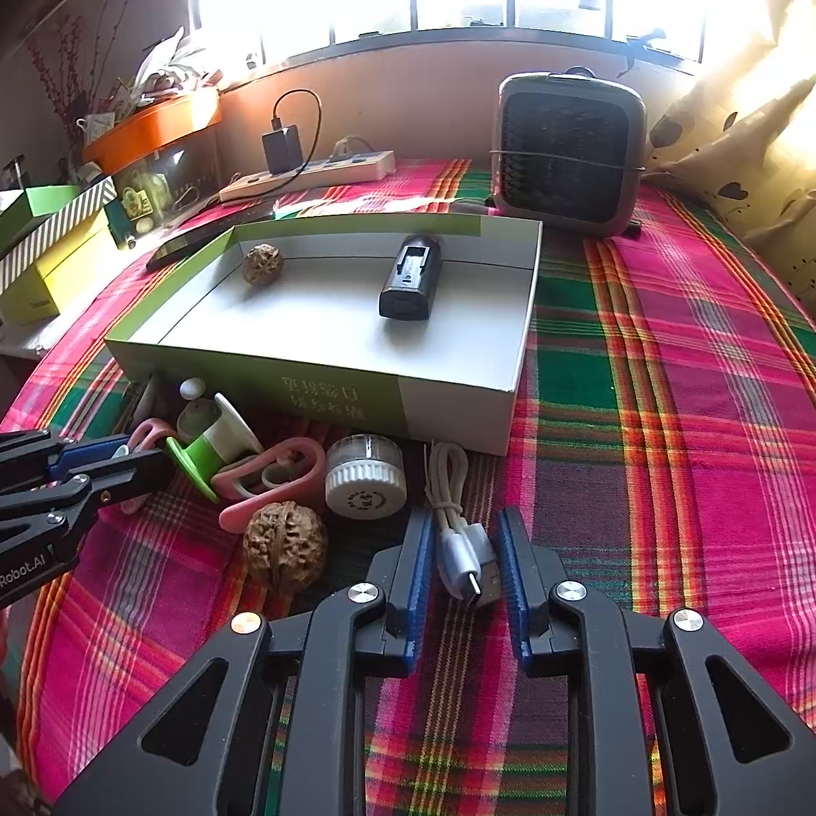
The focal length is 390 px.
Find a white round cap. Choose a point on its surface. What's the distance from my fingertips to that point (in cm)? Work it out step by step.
Where the fingertips would meet: pixel (464, 527), depth ≈ 12.9 cm
White round cap: pixel (364, 488), depth ≈ 11.5 cm
Ahead = object depth - fingertip depth = 11.5 - 12.9 = -1.4 cm
Right of the fingertips ≈ -3.1 cm
Down from the fingertips ≈ -1.6 cm
Straight-line distance = √(ahead² + right² + down²) = √((-1.4)² + (-3.1)² + (-1.6)²) = 3.8 cm
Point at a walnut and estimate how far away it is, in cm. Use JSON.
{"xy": [284, 536], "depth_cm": 10.3}
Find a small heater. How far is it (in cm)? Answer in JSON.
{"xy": [570, 134], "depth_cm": 21.2}
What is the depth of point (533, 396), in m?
0.166
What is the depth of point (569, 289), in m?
0.222
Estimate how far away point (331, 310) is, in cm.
20.8
